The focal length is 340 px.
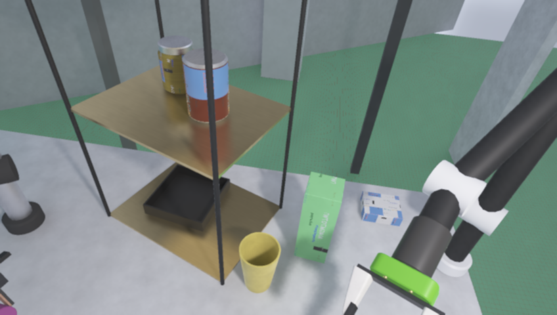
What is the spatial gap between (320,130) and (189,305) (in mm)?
2233

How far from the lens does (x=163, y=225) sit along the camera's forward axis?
2.564 ft

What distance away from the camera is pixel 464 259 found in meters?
0.735

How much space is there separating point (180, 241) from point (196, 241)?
34mm

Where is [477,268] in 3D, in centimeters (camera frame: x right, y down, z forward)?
(109.0, 61.1, 186.7)

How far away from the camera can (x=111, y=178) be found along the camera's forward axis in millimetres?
889

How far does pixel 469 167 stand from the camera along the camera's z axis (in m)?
0.483

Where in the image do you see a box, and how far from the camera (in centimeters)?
[381,209], 83.8 centimeters

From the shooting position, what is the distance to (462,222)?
0.687 meters

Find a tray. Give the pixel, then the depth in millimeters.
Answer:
(185,198), 844 millimeters

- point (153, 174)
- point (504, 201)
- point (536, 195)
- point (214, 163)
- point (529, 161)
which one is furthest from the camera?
point (536, 195)

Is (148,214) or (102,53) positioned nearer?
(148,214)

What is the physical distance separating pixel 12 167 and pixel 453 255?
0.916 metres

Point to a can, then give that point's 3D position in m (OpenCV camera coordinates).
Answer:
[199, 84], at (-0.128, -0.118, 0.551)

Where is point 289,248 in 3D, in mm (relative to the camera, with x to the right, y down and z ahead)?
(24, 205, 765)

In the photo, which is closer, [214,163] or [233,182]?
[214,163]

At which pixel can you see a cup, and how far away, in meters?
[259, 255], 0.690 meters

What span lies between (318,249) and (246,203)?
225mm

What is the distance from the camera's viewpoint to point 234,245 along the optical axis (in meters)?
0.755

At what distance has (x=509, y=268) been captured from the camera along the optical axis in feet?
6.188

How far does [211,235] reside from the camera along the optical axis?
770 mm
